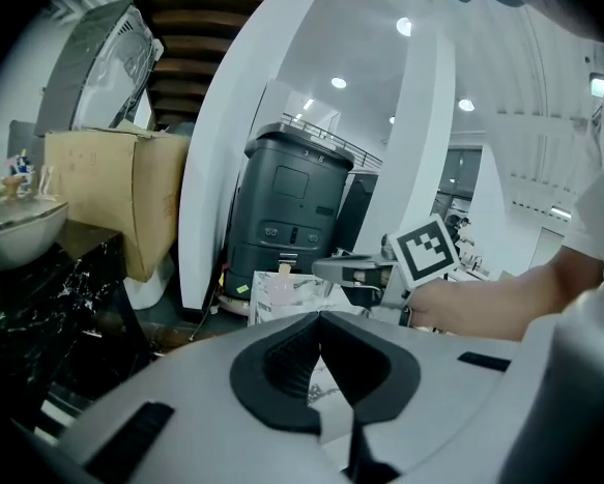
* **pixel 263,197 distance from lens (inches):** 27.7
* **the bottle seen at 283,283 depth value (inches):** 16.9
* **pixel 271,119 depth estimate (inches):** 55.5
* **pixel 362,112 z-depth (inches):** 177.9
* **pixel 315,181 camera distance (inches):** 29.3
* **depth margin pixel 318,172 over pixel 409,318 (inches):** 22.1
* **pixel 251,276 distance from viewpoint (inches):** 31.8
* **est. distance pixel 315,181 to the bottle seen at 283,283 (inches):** 21.0
